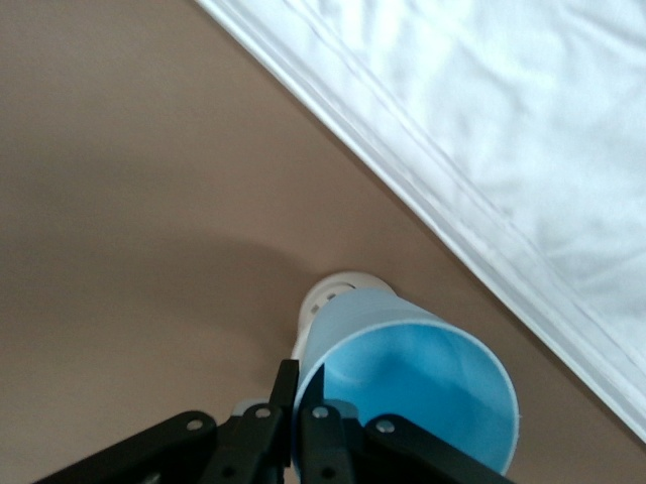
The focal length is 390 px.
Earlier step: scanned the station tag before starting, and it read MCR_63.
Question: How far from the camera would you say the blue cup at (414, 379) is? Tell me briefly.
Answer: Close to 7.8 inches.

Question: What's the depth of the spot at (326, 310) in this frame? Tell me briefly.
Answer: Close to 7.3 inches.

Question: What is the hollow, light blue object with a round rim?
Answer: A cup

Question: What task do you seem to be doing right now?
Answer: I seem to be grasping a cup to pick it up or move it.

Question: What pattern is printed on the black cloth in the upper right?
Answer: The cloth is white and looks plain.

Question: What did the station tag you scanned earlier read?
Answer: MCR_63

